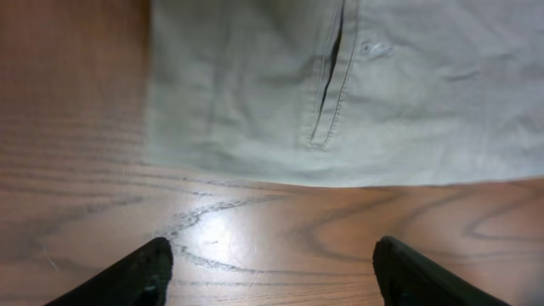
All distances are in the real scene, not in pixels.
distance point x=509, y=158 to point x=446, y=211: 0.087 m.
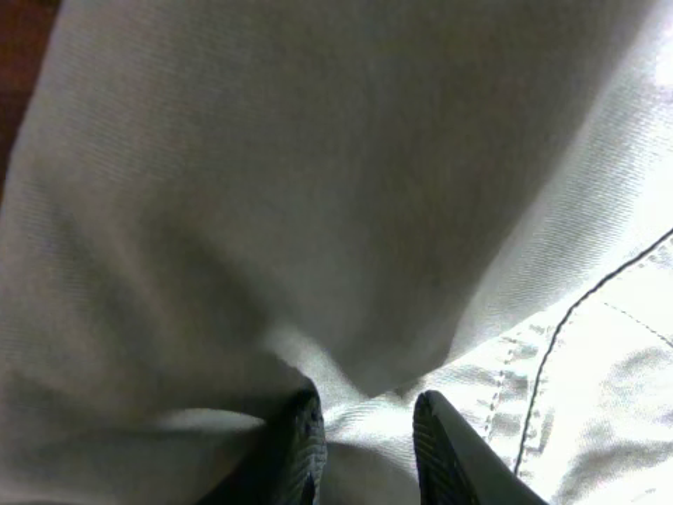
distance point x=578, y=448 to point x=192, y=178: 0.152 m.
